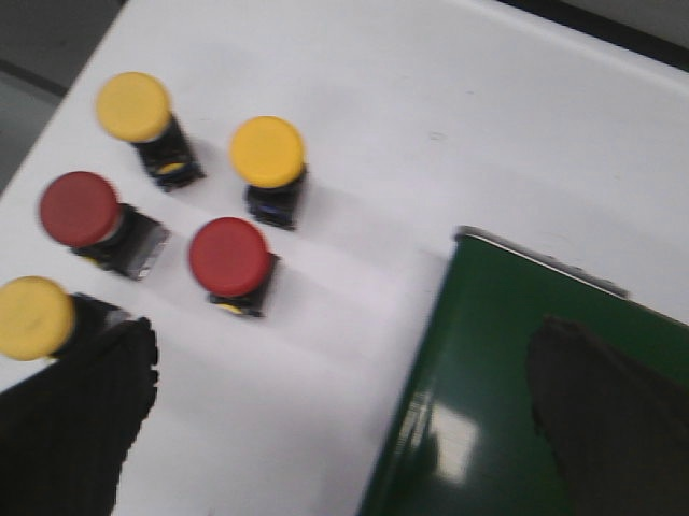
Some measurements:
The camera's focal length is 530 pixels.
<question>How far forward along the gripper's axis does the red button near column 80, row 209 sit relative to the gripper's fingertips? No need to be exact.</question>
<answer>144 millimetres.</answer>
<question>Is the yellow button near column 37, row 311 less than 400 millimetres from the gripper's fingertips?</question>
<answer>Yes.</answer>
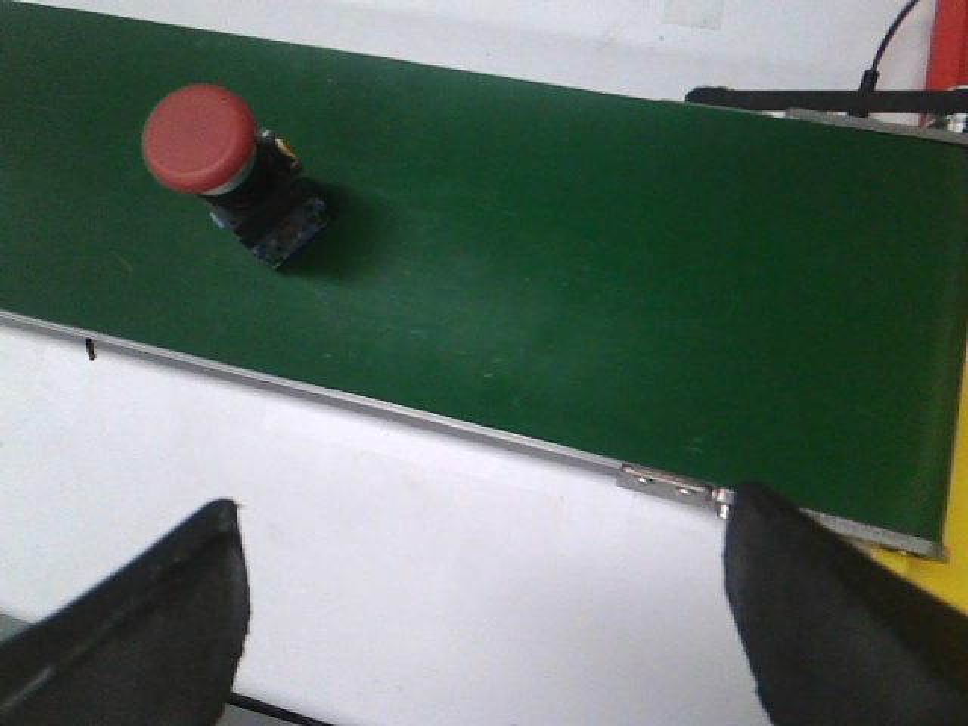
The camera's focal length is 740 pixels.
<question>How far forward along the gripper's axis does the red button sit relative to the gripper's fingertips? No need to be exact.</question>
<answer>156 millimetres.</answer>
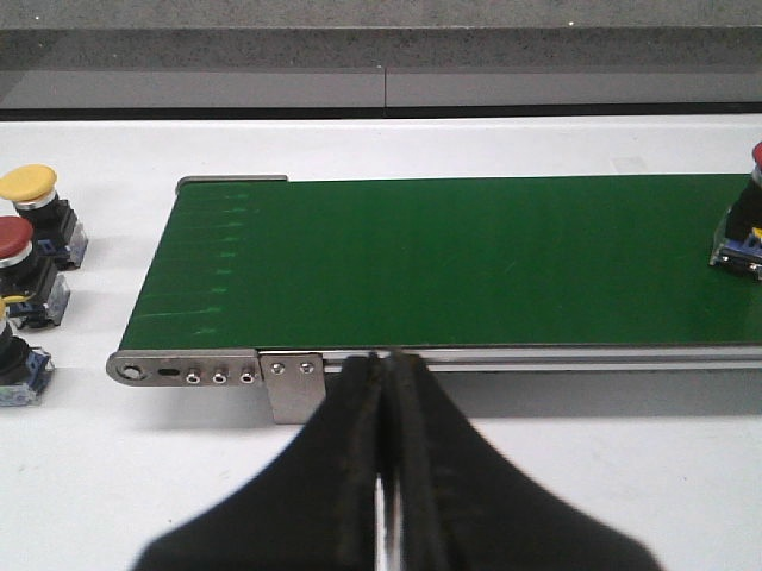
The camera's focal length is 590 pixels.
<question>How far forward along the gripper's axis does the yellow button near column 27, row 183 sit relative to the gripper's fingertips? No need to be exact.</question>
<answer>308 millimetres.</answer>
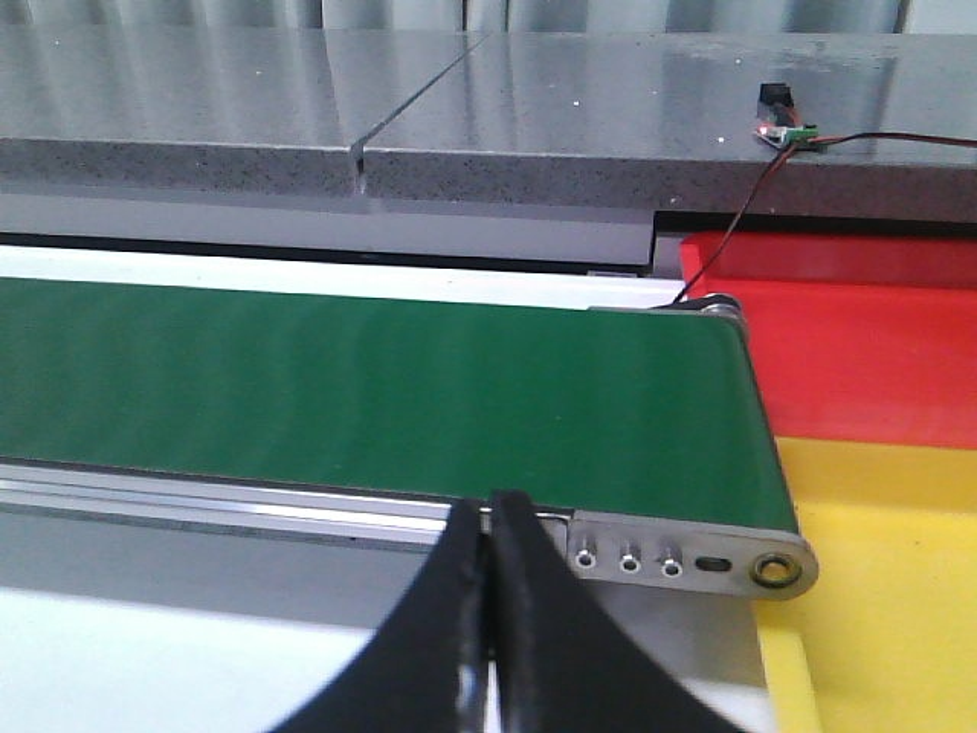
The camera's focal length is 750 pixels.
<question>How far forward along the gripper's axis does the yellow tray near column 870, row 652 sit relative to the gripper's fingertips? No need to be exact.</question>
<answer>121 millimetres.</answer>
